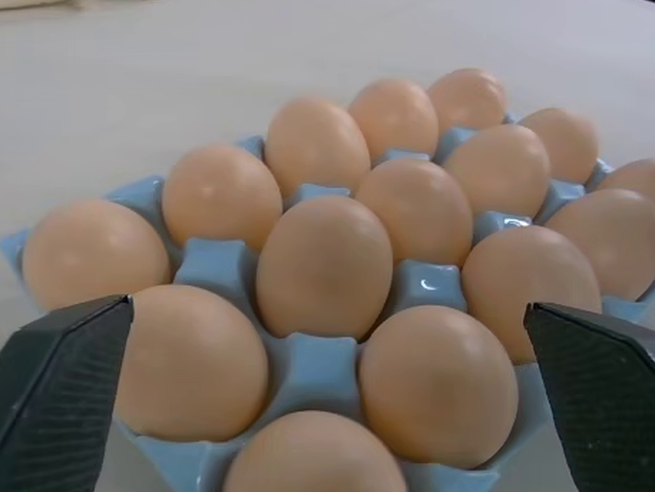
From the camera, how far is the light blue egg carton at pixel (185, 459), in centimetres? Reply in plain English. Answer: The distance between the lens and the light blue egg carton at pixel (185, 459) is 11.9 centimetres.
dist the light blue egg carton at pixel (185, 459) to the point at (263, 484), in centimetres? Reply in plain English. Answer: The light blue egg carton at pixel (185, 459) and the point at (263, 484) are 2.1 centimetres apart.
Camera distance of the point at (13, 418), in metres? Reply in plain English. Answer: The distance from the camera to the point at (13, 418) is 0.057 metres.
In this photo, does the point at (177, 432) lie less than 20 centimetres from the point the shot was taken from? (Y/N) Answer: Y
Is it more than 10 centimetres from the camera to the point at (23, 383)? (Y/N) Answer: N
